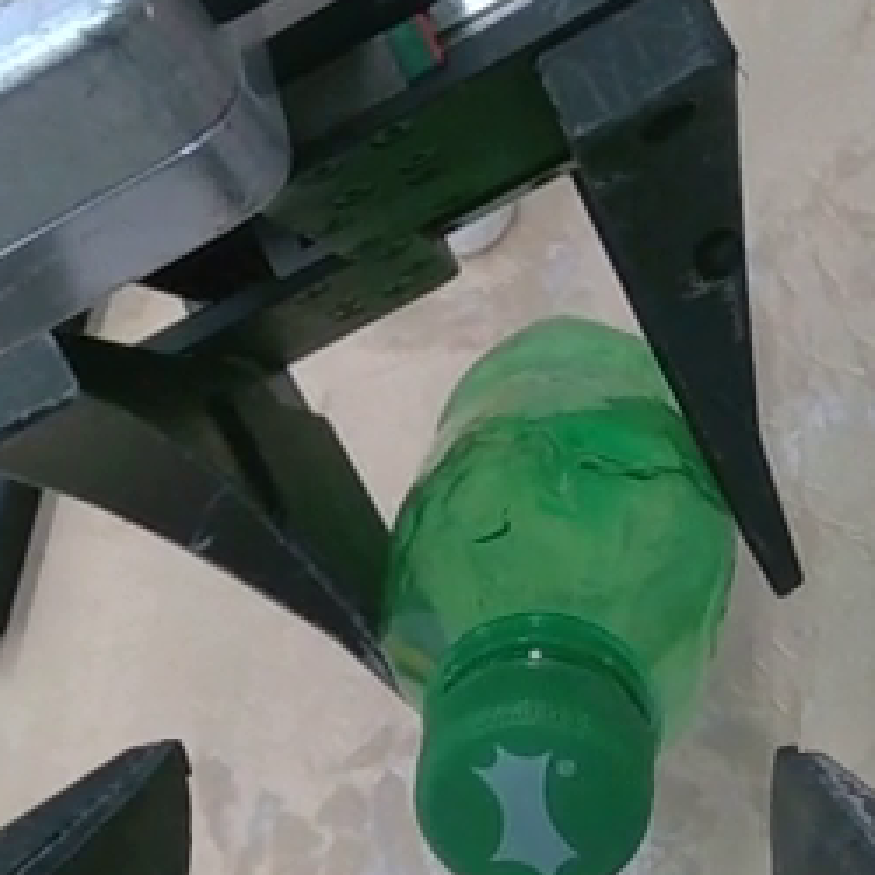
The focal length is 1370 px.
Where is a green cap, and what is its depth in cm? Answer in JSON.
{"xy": [540, 747], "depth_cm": 16.4}
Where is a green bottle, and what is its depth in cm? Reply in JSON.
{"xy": [565, 558], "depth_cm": 20.1}
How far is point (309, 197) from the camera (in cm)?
17.6
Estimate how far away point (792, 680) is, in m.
0.347
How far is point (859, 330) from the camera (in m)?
0.383
